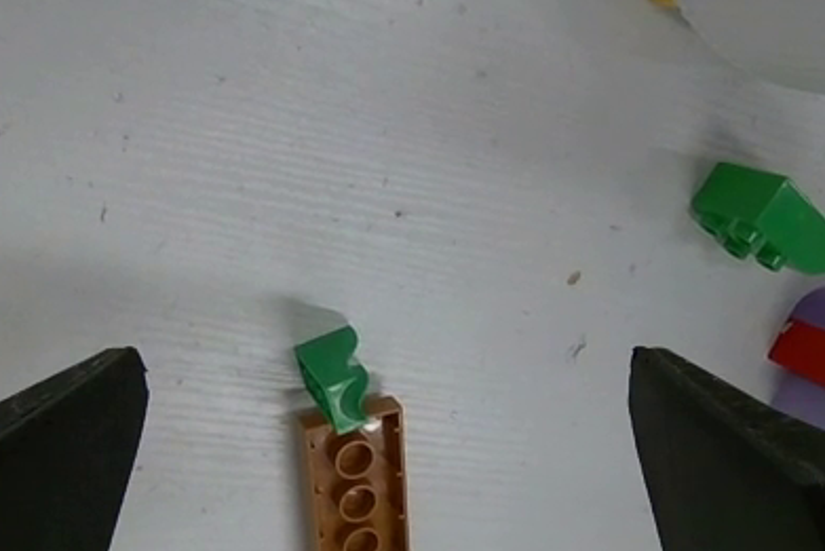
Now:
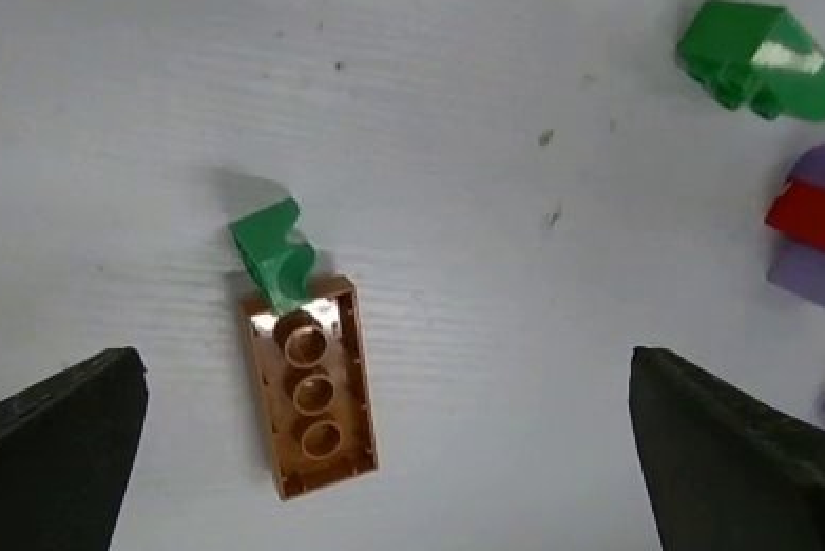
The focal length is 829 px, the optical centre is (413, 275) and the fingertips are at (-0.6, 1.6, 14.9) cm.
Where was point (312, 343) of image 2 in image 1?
[359, 456]
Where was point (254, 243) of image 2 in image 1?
[315, 365]
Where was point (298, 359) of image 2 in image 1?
[346, 471]
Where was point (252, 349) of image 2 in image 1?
[306, 460]
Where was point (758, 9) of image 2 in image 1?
[763, 175]
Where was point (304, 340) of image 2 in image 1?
[352, 453]
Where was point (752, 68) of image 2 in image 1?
[757, 225]
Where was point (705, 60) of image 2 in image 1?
[717, 215]
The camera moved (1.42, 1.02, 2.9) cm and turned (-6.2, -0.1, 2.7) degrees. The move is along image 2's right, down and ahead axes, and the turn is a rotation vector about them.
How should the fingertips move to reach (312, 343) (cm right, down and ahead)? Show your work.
In image 1: (359, 456)
Lens distortion: small
Without the rotation = (359, 456) rotated by (6.2, 0.1, -2.7) degrees = (368, 366)
Parallax in x = 368 - 312 = 56 px
Pixels from centre = 368 - 413 = -45 px
Depth = (focal length * move right - pixels from centre * move ahead) / parallax = (829 * 1.42 - (-45) * 2.9) / 56 = (1177.18 - (-130.5)) / 56 = 1307.68 / 56 = 23.4 cm
Right of the camera = (x - centre x) * depth / focal length = (312 - 413) * 23.4 / 829 = -2.9 cm
Down from the camera = (y - centre y) * depth / focal length = (343 - 275) * 23.4 / 829 = 1.9 cm
From the fingertips = (right, down, depth) - fingertips = (-2.9, 1.9, 23.4) - (-0.6, 1.6, 14.9) = (-2.3, 0.3, 8.5) cm
Between the fingers? no
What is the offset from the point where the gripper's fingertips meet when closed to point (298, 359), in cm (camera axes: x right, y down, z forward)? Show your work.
In image 1: (346, 471)
Lens distortion: small
Without the rotation = (346, 471) rotated by (6.2, 0.1, -2.7) degrees = (356, 381)
Parallax in x = 356 - 298 = 58 px
Pixels from centre = 356 - 413 = -57 px
Depth = (focal length * move right - pixels from centre * move ahead) / parallax = (829 * 1.42 - (-57) * 2.9) / 58 = (1177.18 - (-165.3)) / 58 = 1342.48 / 58 = 23.1 cm
Right of the camera = (x - centre x) * depth / focal length = (298 - 413) * 23.1 / 829 = -3.2 cm
Down from the camera = (y - centre y) * depth / focal length = (359 - 275) * 23.1 / 829 = 2.3 cm
From the fingertips = (right, down, depth) - fingertips = (-3.2, 2.3, 23.1) - (-0.6, 1.6, 14.9) = (-2.6, 0.7, 8.2) cm
Between the fingers? no
